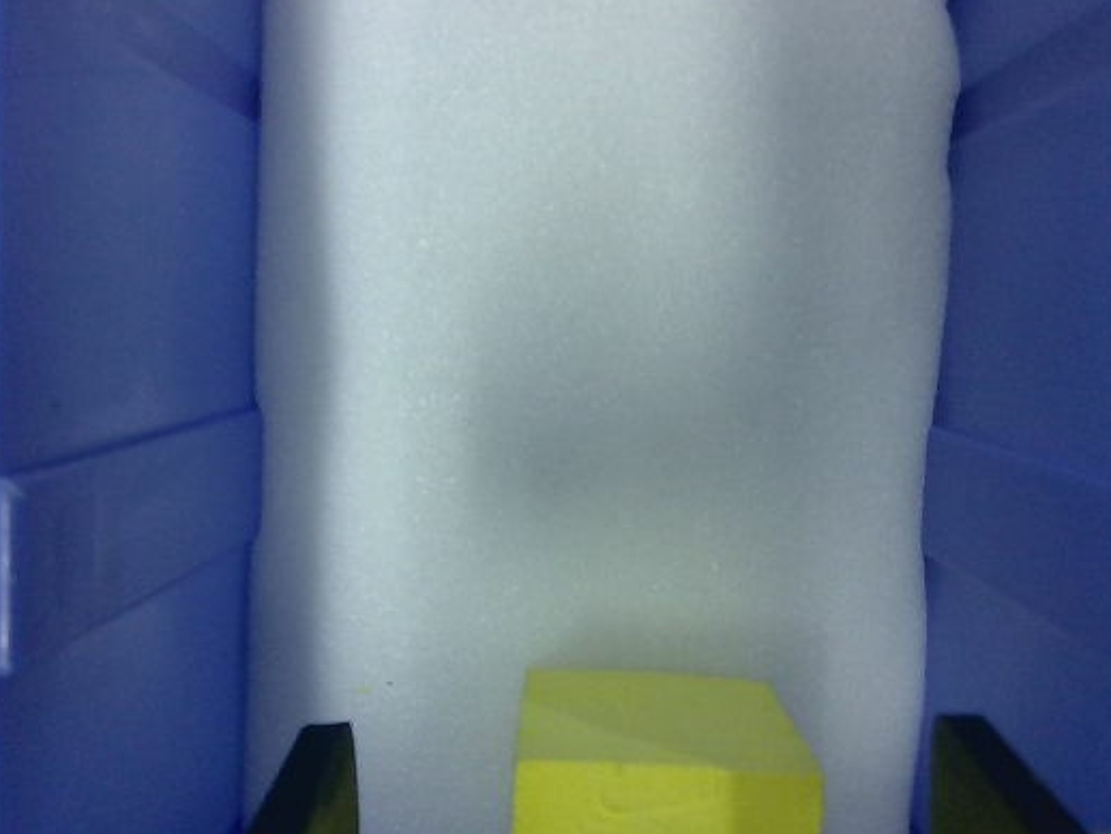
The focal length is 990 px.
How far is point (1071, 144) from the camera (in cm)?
19.3
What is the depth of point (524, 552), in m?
0.250
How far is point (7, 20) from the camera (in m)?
0.146
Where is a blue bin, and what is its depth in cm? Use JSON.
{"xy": [93, 438], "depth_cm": 17.3}
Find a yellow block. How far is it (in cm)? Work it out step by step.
Pixel: (665, 787)
Edge pixels: (515, 787), (820, 787)
Size in pixels = 820 - 515 = 305 px
Actual size ~ 5.9 cm
Depth = focal length * actual size / size in pixels = 990 * 5.9 / 305 = 19.2 cm
